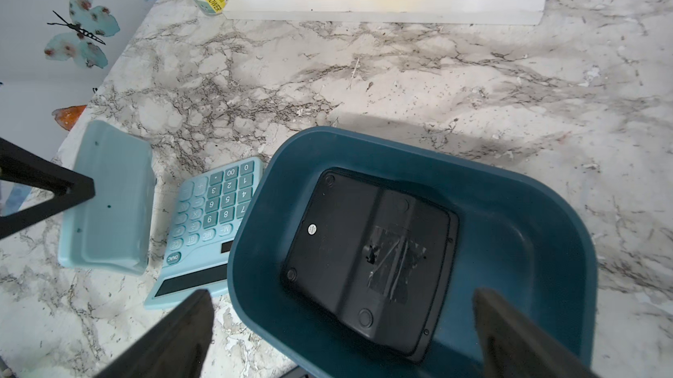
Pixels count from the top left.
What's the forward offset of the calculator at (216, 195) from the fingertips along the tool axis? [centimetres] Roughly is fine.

20

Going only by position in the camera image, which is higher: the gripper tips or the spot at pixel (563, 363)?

the gripper tips

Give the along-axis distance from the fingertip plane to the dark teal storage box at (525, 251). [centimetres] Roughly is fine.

11

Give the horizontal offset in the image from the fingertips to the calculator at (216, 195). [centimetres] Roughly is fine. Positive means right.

-14

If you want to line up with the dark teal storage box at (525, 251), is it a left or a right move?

right

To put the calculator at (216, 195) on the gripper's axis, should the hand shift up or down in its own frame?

down

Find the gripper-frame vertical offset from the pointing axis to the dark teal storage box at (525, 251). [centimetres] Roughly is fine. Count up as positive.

-8

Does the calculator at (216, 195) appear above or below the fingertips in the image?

above

